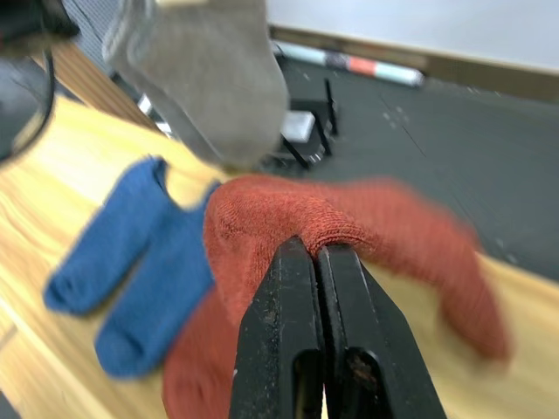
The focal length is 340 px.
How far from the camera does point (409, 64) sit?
106.0cm

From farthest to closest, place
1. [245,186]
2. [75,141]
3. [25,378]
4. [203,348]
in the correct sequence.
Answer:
1. [75,141]
2. [25,378]
3. [203,348]
4. [245,186]

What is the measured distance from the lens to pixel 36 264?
0.360 m

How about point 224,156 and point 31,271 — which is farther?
point 31,271

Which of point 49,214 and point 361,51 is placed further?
point 361,51

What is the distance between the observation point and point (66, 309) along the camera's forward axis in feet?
0.999

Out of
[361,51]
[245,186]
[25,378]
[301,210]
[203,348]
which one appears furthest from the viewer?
[361,51]

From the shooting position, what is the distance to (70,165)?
1.343 feet

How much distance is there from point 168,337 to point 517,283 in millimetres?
260

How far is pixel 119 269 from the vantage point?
31.6 cm

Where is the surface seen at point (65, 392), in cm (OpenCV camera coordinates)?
(-18.1, 15.7, 28.5)

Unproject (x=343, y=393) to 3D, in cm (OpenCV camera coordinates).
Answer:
(1.1, 3.4, 6.1)

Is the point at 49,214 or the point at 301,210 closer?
the point at 301,210

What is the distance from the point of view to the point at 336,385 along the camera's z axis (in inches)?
2.41

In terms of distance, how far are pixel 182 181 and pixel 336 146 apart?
798mm

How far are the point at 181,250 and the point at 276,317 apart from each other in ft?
0.833

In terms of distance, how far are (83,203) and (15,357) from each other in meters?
0.159

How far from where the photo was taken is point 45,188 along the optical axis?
0.404 meters

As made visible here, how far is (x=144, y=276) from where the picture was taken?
11.97 inches

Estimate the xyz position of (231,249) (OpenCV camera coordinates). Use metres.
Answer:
(-0.019, 0.017, 0.135)

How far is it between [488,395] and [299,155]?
869 millimetres

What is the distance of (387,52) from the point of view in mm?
1072

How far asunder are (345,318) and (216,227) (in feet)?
0.279
